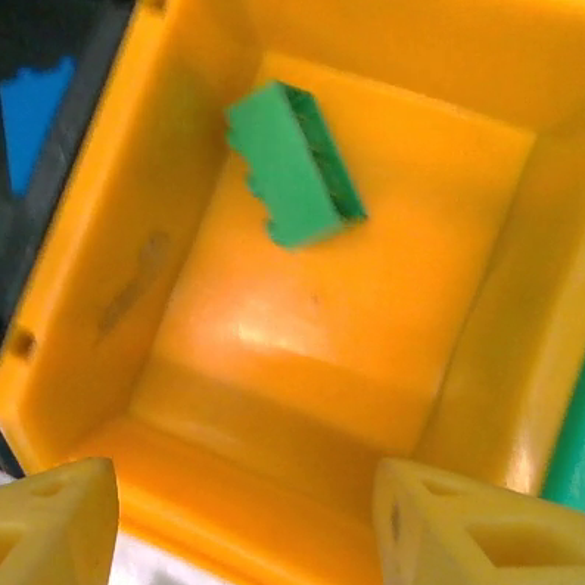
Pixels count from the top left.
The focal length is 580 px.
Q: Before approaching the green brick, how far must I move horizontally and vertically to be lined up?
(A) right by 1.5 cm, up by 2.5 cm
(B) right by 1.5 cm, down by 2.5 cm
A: A
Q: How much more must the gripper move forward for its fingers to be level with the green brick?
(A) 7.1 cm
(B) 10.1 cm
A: B
